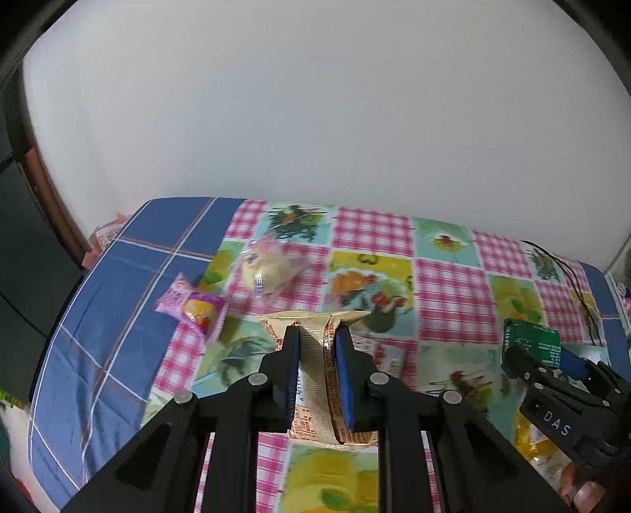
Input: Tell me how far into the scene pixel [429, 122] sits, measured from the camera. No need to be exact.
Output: 29 cm.
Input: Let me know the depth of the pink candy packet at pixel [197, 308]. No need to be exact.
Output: 24 cm.
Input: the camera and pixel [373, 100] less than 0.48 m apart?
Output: Yes.
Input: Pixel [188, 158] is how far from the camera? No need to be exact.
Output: 41 cm.
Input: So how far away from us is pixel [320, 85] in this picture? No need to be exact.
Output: 29 cm.
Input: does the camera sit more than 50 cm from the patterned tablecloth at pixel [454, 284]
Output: No.
